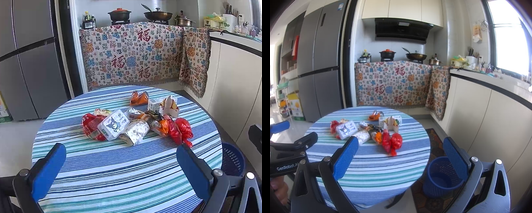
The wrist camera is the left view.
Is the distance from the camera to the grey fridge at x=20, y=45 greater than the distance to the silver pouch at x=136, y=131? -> yes
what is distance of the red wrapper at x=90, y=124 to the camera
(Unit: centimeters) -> around 38.8 centimeters
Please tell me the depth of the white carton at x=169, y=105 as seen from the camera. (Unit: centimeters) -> around 47.3 centimeters
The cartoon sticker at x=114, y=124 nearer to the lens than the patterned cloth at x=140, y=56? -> yes
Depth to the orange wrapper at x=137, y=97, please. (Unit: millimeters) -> around 543 millimeters
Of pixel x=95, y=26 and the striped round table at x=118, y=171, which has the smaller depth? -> the striped round table at x=118, y=171
